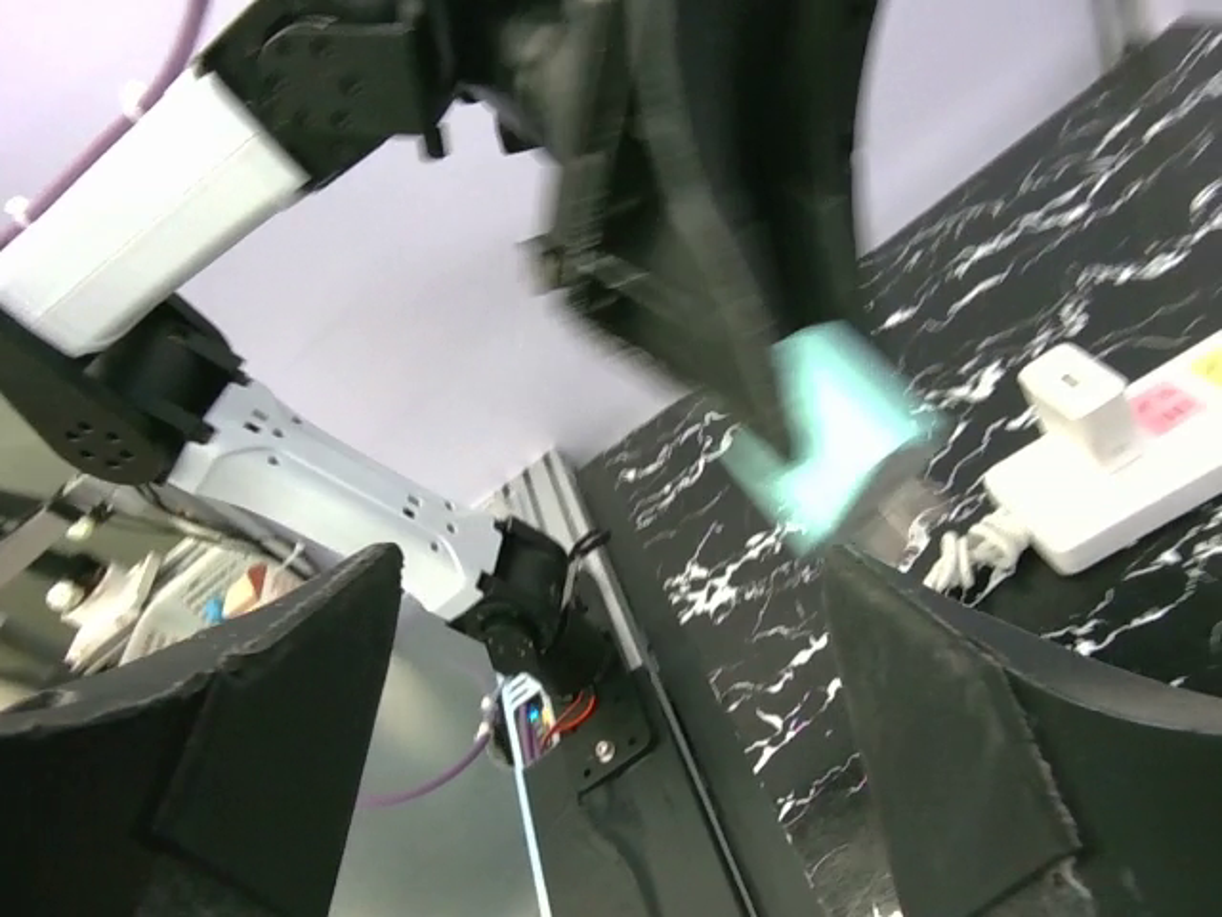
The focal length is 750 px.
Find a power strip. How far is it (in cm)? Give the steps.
Position in the image: (1127, 457)
Opposite edges: (1099, 361), (1113, 553)
Size in the image = sqrt((1113 - 1099)^2 + (553 - 361)^2) = 193 px
Actual size: about 10.8 cm
Depth = focal length * actual size / size in the image = 750 * 10.8 / 193 = 42.0 cm
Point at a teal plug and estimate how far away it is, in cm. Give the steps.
Position in the image: (863, 434)
Opposite edges: (779, 383), (883, 503)
Size in the image = sqrt((883 - 779)^2 + (503 - 383)^2) = 159 px
Actual size: about 3.9 cm
Depth = focal length * actual size / size in the image = 750 * 3.9 / 159 = 18.4 cm
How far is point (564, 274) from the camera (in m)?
0.218
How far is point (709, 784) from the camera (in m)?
0.487
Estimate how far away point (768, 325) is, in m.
0.186
